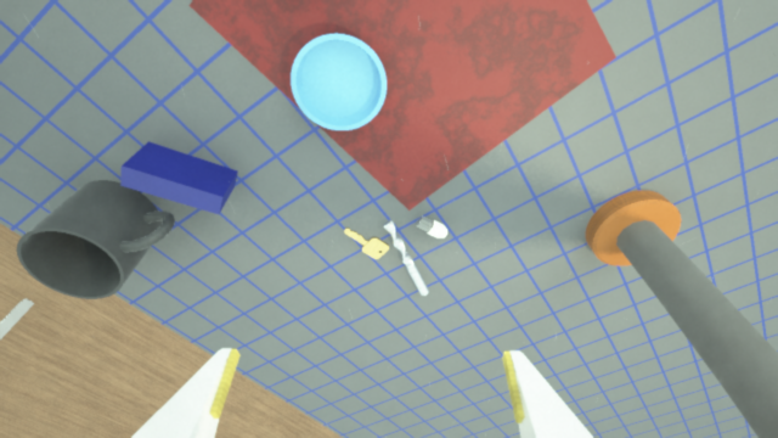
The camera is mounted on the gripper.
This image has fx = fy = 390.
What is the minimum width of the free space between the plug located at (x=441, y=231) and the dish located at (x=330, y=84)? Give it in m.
0.12
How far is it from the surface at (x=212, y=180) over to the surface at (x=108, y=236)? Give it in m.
0.10
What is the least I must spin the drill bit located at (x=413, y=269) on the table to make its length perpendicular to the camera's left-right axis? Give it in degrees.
21
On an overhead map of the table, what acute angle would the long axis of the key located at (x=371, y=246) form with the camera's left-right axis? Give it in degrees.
41
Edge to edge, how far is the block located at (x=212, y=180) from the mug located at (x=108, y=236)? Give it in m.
0.03
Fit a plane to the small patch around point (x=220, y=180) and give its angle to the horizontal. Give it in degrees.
90
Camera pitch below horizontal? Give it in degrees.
54
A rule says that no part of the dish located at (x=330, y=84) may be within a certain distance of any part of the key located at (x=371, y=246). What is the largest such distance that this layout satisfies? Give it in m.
0.12
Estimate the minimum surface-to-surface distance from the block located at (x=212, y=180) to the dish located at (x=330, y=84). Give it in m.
0.10
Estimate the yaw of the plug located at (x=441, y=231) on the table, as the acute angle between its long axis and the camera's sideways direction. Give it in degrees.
32
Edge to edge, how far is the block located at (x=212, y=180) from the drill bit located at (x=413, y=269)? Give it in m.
0.15
